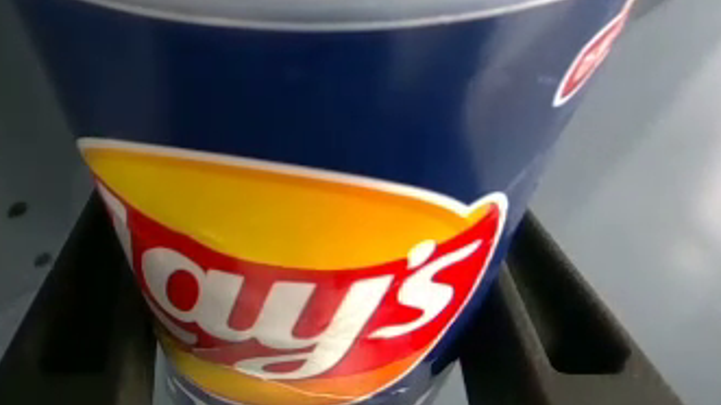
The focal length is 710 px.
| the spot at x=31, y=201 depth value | 16.6 centimeters. |
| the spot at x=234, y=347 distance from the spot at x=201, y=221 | 2.2 centimeters. |
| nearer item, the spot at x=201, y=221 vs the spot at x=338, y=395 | The spot at x=201, y=221. |
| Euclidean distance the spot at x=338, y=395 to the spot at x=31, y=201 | 11.3 centimeters. |
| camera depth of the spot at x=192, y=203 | 6.1 centimeters. |
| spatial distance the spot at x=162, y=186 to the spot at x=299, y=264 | 1.5 centimeters. |
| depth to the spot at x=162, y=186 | 6.0 centimeters. |
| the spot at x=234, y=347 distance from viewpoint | 7.9 centimeters. |
